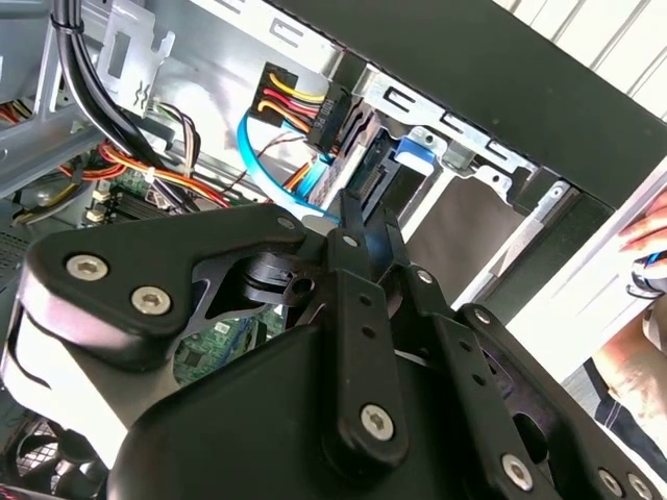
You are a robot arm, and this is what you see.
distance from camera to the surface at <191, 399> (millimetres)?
The distance from the camera to the surface at <191, 399> is 63 mm.
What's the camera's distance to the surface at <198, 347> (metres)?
The surface at <198, 347> lies at roughly 0.420 m from the camera.
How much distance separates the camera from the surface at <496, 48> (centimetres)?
The surface at <496, 48> has a depth from the camera of 14.1 cm.
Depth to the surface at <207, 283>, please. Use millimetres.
The camera sees the surface at <207, 283> at a depth of 95 mm.
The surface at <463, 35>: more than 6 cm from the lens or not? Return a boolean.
true
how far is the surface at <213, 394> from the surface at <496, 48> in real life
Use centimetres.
The surface at <496, 48> and the surface at <213, 394> are 14.2 cm apart.
